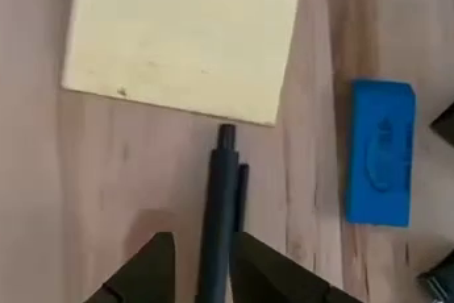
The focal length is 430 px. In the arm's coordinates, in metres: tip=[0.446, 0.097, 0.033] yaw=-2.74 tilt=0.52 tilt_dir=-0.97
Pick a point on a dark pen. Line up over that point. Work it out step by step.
Dark pen: at (208, 265)
Going straight down, the gripper lands at: (209, 245)
Gap right in the picture ≈ -0.001 m
Gap up in the picture ≈ -0.006 m
Picture right, in the arm's axes = (cos(yaw), sin(yaw)) = (cos(-2.74), sin(-2.74)) = (-0.920, -0.391)
Picture up, in the arm's axes = (-sin(yaw), cos(yaw)) = (0.391, -0.920)
Move = gap right × picture right + gap up × picture up = -0.001 × (-0.920, -0.391) + (-0.006) × (0.391, -0.920) = (-0.001, 0.006) m
New position = tip + move = (0.446, 0.097) + (-0.001, 0.006) = (0.445, 0.103) m
Distance to move = √((-0.001)² + 0.006²) = 0.006 m
Already lined up (within 0.02 m)? 0.006 < 0.02, so yes
